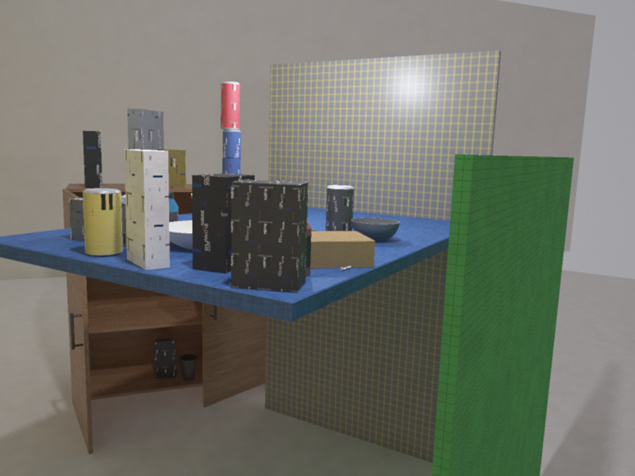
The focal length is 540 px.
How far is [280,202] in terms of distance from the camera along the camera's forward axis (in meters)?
0.771

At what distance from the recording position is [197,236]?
904mm

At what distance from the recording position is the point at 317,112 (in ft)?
6.189

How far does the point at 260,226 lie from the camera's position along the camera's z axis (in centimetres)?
78.1

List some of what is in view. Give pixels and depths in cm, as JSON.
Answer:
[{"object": "can", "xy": [231, 151], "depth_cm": 155.9}, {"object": "box", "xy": [147, 208], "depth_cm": 88.5}]

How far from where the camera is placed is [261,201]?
775 millimetres

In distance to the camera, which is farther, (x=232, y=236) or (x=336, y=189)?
(x=336, y=189)

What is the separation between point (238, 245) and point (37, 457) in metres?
1.475

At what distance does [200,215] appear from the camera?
896mm

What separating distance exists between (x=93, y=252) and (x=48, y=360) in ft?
6.242

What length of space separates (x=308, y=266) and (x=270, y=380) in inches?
53.91

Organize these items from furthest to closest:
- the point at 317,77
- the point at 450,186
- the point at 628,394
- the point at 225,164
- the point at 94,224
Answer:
the point at 628,394, the point at 317,77, the point at 450,186, the point at 225,164, the point at 94,224

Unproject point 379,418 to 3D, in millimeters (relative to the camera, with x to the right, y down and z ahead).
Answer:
(219, 641, 1914)

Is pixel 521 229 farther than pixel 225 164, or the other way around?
pixel 225 164

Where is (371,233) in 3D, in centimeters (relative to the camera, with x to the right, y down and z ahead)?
(12.3, -1.0, 122.3)

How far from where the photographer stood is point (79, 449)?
1.845 m

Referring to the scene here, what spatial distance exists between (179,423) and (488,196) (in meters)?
1.728

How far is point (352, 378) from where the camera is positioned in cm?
195.1
